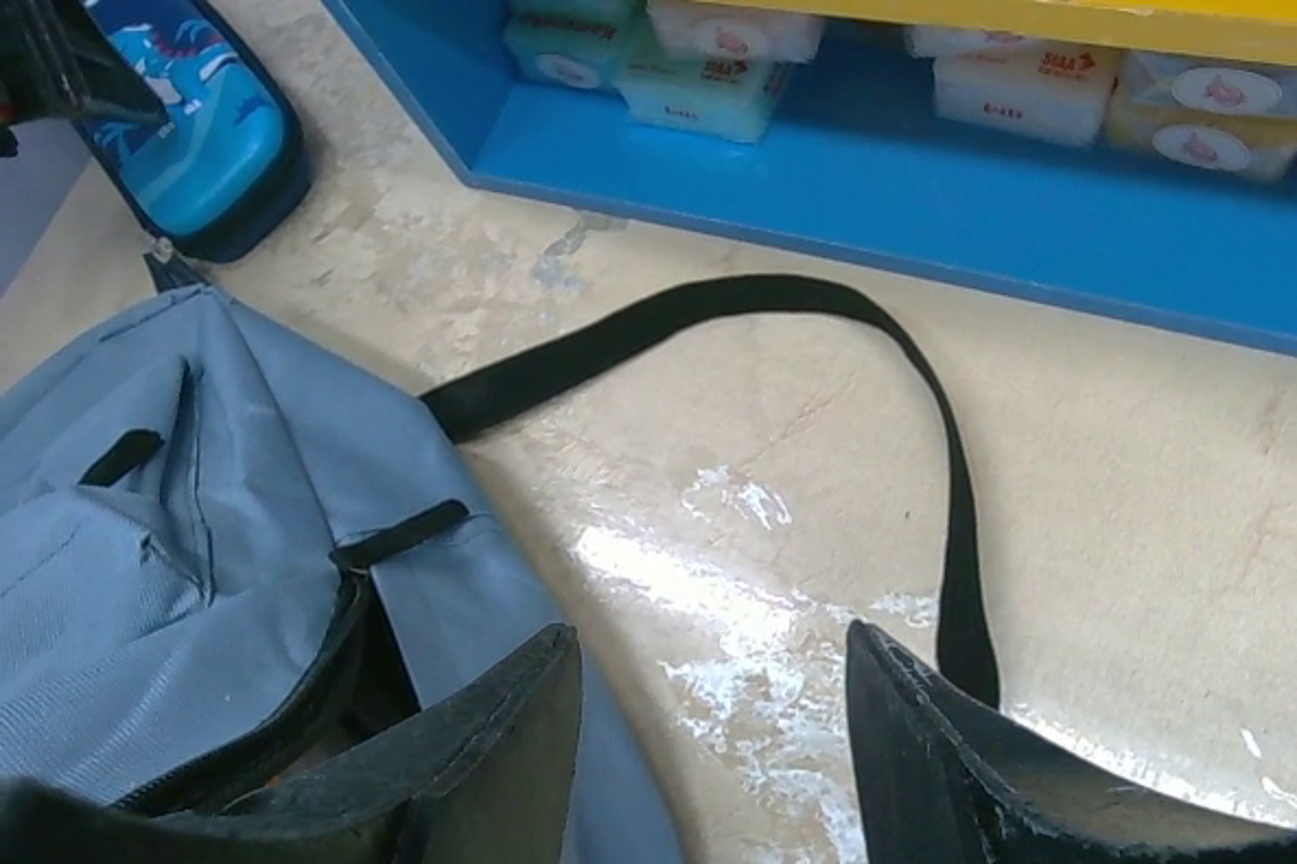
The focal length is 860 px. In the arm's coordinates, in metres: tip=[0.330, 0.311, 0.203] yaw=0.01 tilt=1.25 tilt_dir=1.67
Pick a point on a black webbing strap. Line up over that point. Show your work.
Black webbing strap: at (508, 388)
Going straight down, the gripper lands at: (843, 759)
Gap right in the image ≈ -0.135 m
Gap up in the image ≈ 0.160 m
Image right, in the arm's axes = (cos(yaw), sin(yaw)) = (cos(0.01), sin(0.01)) = (1.000, 0.010)
Image up, in the arm's axes = (-sin(yaw), cos(yaw)) = (-0.010, 1.000)
Move = gap right × image right + gap up × image up = -0.135 × (1.000, 0.010) + 0.160 × (-0.010, 1.000) = (-0.137, 0.159) m
Goal = tip + move = (0.330, 0.311) + (-0.137, 0.159) = (0.193, 0.470) m
Distance to move = √((-0.137)² + 0.159²) = 0.210 m
Lined up before the move (within 0.02 m)? 0.210 ≥ 0.02, so no
